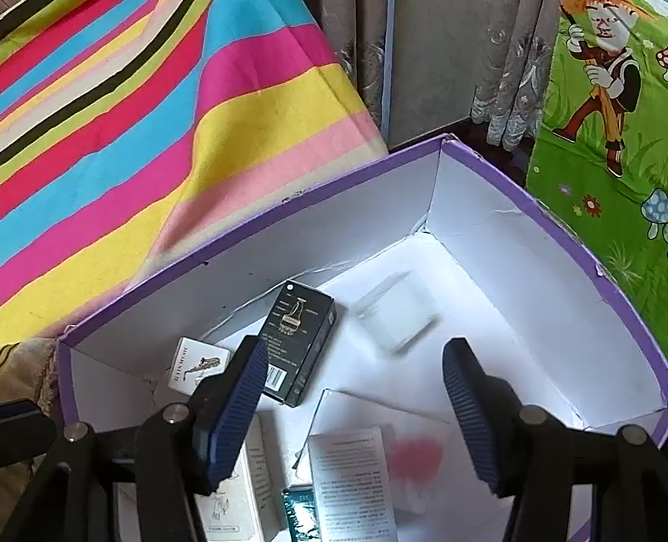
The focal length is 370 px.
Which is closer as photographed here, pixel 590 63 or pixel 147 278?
pixel 147 278

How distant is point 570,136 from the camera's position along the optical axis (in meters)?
0.382

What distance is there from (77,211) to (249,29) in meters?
0.183

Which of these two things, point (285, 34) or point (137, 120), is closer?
point (285, 34)

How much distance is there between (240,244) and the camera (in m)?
0.208

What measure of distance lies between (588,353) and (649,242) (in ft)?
0.869

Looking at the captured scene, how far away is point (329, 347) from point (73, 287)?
0.190 meters

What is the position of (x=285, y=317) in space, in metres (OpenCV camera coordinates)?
(-0.033, 0.032, 0.248)

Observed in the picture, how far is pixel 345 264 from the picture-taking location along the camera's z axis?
29.5 centimetres

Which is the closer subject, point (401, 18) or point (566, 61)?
point (566, 61)

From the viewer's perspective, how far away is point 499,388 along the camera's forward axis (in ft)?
0.271

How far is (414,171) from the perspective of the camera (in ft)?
0.773

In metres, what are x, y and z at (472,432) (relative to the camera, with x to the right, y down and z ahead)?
(0.034, 0.041, 0.081)

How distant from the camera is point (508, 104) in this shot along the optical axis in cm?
81.2

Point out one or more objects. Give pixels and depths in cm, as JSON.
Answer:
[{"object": "purple box", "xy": [612, 286], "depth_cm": 16.2}, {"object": "blurred white carton", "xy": [398, 317], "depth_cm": 28.3}]

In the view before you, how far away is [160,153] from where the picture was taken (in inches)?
9.23

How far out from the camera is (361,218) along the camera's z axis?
10.00 inches

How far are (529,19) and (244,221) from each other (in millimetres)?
802
